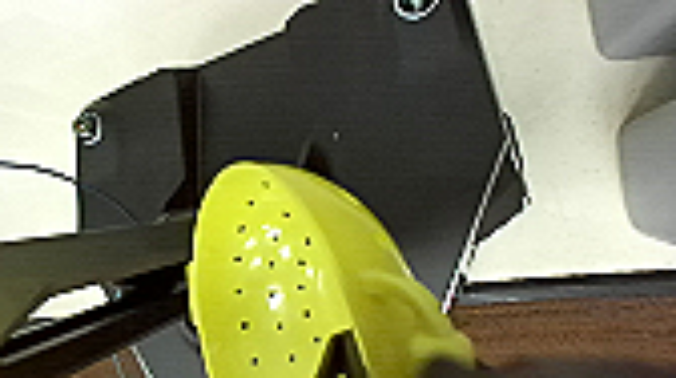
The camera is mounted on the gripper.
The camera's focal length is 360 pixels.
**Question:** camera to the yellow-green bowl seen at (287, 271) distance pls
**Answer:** 19.9 centimetres.

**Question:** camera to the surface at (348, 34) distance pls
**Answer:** 45.7 centimetres.

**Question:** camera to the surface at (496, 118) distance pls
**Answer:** 38.6 centimetres.

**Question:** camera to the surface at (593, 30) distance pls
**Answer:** 59.6 centimetres.

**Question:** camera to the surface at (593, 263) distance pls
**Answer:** 61.9 centimetres.

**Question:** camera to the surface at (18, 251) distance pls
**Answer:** 18.4 centimetres.

